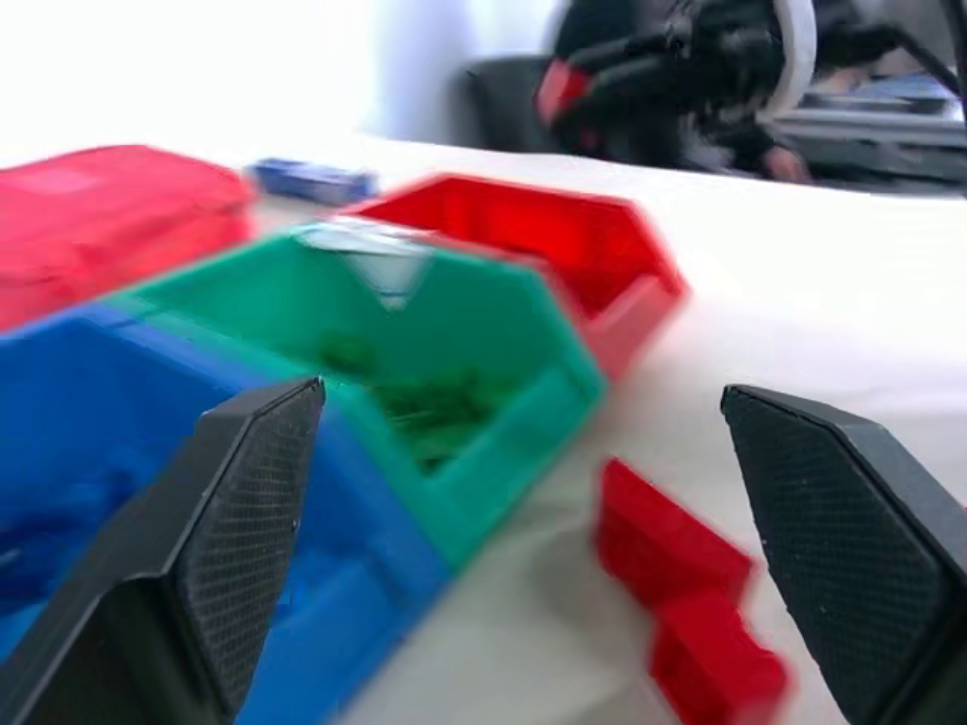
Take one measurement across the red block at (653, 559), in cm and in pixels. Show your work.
Physical span ≈ 3.4 cm
Endpoints: (630, 591), (688, 513)
Span in the image = sqrt((688 - 630)^2 + (591 - 513)^2) = 97 px
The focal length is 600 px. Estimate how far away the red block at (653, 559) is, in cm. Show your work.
Depth = focal length * physical span / span in the image = 600 * 3.4 / 97 = 21.0 cm
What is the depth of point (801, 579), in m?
0.078
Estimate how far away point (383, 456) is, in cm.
18.1
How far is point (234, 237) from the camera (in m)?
0.420
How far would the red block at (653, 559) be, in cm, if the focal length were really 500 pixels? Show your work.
Depth = focal length * physical span / span in the image = 500 * 3.4 / 97 = 17.5 cm
